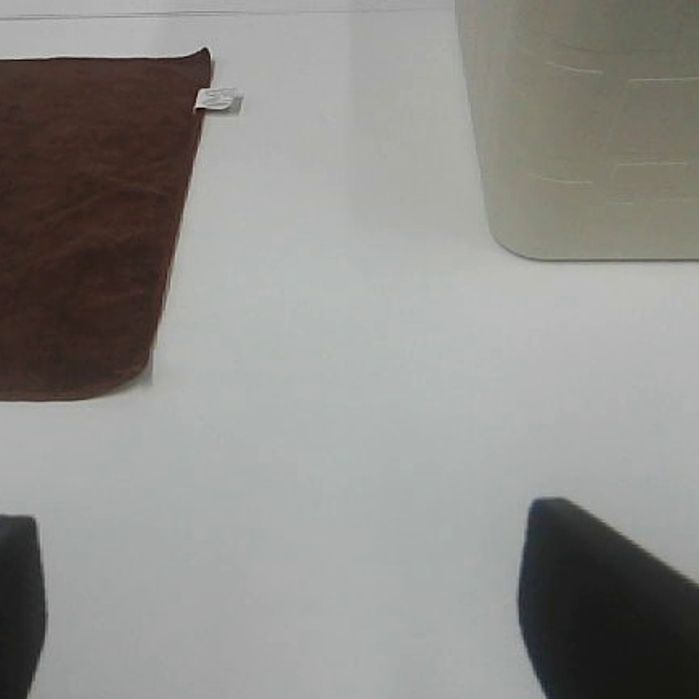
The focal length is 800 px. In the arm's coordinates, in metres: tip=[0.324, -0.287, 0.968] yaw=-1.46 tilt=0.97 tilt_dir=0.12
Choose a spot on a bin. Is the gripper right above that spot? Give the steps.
Bin: at (625, 129)
Going straight down, the gripper lands: below the image
Gap right in the image ~ 0.170 m
Gap up in the image ~ 0.263 m
Image right, in the arm's axes = (cos(yaw), sin(yaw)) = (cos(-1.46), sin(-1.46)) = (0.111, -0.994)
Image up, in the arm's axes = (-sin(yaw), cos(yaw)) = (0.994, 0.111)
Move = gap right * image right + gap up * image up = 0.170 * (0.111, -0.994) + 0.263 * (0.994, 0.111) = (0.280, -0.140) m
Goal = tip + move = (0.324, -0.287) + (0.280, -0.140) = (0.604, -0.427) m
Distance to move = sqrt(0.280**2 + (-0.140)**2) = 0.313 m
Lined up (within 0.02 m)? 0.313 >= 0.02, so no
